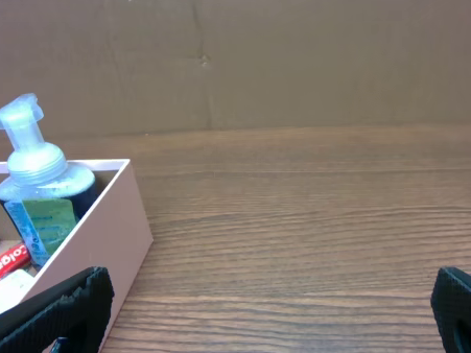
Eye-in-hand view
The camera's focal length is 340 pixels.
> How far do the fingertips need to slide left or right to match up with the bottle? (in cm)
Left 19.0 cm
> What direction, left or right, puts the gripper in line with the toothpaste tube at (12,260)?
Left
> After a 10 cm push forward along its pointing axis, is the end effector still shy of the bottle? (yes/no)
Yes
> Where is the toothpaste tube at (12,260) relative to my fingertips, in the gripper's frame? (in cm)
Left 24.9 cm, down 15.0 cm, forward 18.3 cm
